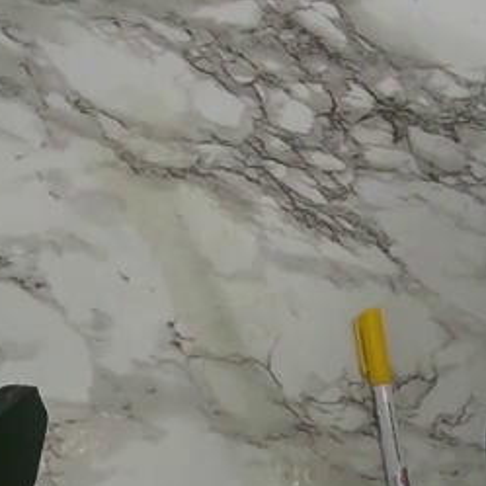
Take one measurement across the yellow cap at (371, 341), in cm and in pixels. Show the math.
Actual size ≈ 3.9 cm
Opposite edges: (367, 311), (378, 385)
Apparent size = √((378 − 367)² + (385 − 311)²) = 75 px
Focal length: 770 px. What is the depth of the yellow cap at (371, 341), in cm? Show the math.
Depth = focal length × actual size ÷ apparent size = 770 × 3.9 ÷ 75 = 40.0 cm
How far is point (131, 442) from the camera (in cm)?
36.1
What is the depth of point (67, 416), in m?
0.355
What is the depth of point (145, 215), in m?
0.394
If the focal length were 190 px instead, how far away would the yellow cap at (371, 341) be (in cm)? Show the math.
Depth = focal length × actual size ÷ apparent size = 190 × 3.9 ÷ 75 = 9.9 cm
